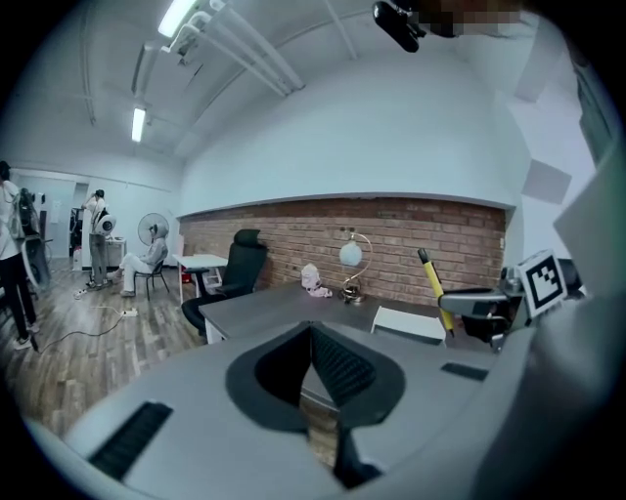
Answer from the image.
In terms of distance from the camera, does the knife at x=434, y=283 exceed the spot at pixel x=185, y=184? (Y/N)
N
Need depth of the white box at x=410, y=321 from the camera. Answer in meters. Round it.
0.45 meters
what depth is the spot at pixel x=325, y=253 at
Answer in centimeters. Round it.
112 centimeters
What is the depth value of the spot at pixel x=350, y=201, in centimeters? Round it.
103 centimeters
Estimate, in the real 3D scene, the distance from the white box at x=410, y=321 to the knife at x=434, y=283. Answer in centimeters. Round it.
36 centimeters
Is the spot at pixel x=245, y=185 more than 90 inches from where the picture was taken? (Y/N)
N
